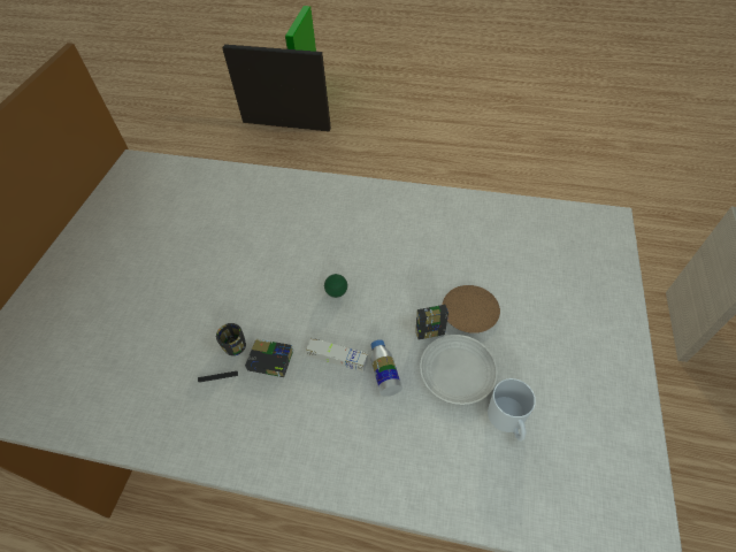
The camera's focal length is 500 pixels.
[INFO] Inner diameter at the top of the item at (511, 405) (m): 0.07
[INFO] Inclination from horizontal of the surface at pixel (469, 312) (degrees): 0
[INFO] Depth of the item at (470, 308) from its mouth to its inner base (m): 0.01
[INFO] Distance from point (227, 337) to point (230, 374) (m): 0.09
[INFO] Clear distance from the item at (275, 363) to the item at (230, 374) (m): 0.02
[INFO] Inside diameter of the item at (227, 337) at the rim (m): 0.05
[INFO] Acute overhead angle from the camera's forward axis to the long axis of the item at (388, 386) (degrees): 11
